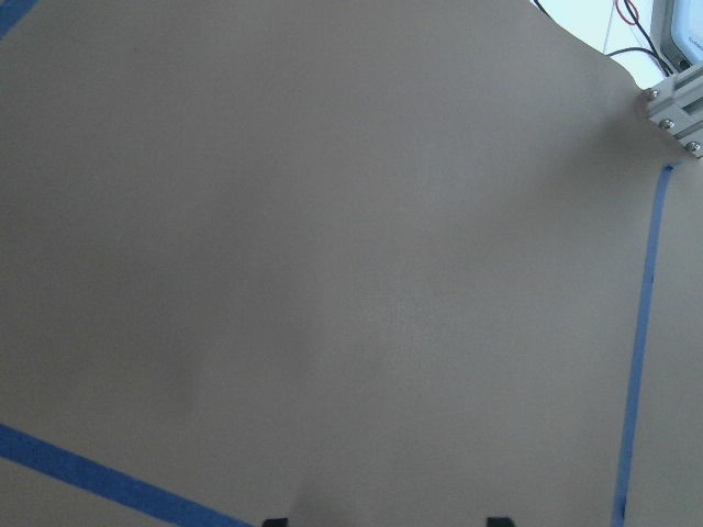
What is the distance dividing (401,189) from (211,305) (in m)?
0.127

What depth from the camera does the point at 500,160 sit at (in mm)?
332

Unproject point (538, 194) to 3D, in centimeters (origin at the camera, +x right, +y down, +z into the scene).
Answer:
(12.4, -4.8, 33.9)

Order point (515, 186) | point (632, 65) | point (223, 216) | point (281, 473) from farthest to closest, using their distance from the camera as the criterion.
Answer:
point (632, 65) > point (515, 186) > point (223, 216) > point (281, 473)

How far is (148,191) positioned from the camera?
0.232 metres

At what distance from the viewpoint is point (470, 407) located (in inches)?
10.70

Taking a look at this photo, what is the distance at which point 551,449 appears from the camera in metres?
0.287

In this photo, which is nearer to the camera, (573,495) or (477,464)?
(477,464)

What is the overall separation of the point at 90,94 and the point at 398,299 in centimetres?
17.7

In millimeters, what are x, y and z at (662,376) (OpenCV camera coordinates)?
(209, 74, 342)

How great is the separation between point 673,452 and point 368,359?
224 mm

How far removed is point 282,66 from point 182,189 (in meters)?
0.095

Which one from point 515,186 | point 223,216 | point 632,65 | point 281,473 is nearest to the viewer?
point 281,473

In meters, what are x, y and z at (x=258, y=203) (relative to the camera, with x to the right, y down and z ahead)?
(-0.046, -0.031, 0.253)

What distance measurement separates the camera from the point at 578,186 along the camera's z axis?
0.358 metres

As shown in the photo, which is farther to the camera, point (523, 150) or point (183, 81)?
point (523, 150)

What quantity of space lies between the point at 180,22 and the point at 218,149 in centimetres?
7.2

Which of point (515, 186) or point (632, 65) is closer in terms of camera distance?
point (515, 186)

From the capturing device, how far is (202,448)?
21.0 centimetres

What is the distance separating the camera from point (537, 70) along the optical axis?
1.227 ft

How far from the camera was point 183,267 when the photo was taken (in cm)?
22.9

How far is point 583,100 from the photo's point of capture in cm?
38.8

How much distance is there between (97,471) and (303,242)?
0.434 ft
